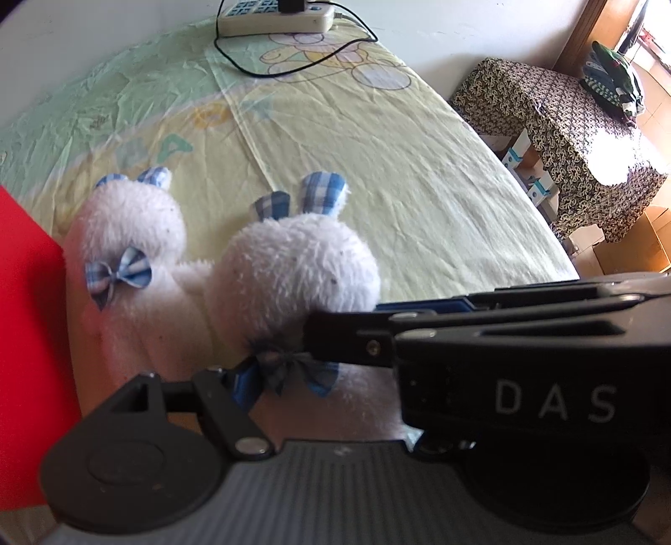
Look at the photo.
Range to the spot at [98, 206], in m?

about 0.122 m

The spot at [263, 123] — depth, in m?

about 0.250 m

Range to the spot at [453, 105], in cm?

about 81.8 cm

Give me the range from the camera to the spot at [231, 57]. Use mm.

about 302 mm

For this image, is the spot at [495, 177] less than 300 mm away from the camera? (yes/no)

yes

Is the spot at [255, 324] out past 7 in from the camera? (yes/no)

no

